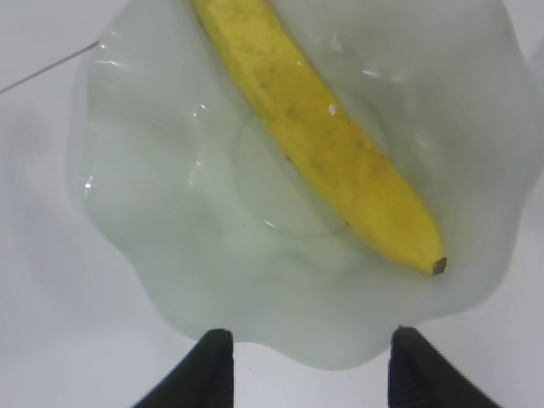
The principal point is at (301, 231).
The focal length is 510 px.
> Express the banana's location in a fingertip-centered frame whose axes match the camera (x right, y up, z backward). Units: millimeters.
(14, 70, -133)
